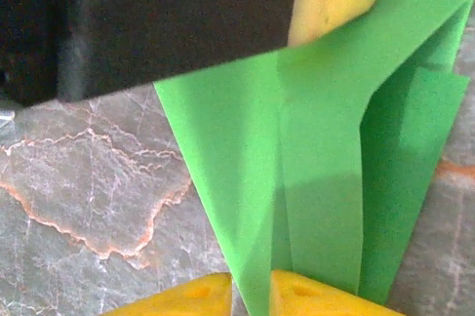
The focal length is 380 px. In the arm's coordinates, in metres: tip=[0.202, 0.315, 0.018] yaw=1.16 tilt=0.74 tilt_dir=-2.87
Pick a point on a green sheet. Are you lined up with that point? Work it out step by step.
Green sheet: at (311, 142)
Spot straight below the gripper: (259, 287)
Error right in the image ≈ 0.015 m
Error up in the image ≈ 0.035 m
Image right, in the arm's axes = (cos(yaw), sin(yaw)) = (cos(1.16), sin(1.16)) = (0.399, 0.917)
Image up, in the arm's axes = (-sin(yaw), cos(yaw)) = (-0.917, 0.399)
Move = error right × image right + error up × image up = 0.015 × (0.399, 0.917) + 0.035 × (-0.917, 0.399) = (-0.026, 0.028) m
New position = tip + move = (0.202, 0.315) + (-0.026, 0.028) = (0.176, 0.343) m
Length of the move = √((-0.026)² + 0.028²) = 0.038 m
Lined up (within 0.02 m)? 0.038 ≥ 0.02, so no
